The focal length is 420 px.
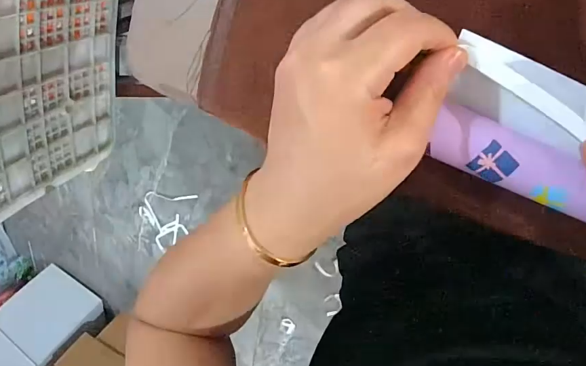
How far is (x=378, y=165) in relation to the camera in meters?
0.170

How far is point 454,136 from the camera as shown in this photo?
0.193 m

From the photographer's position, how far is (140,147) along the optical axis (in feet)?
4.480

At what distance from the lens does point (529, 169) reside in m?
0.184

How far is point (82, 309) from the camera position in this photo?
182.7cm

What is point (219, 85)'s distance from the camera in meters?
0.261

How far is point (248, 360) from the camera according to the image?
4.955ft
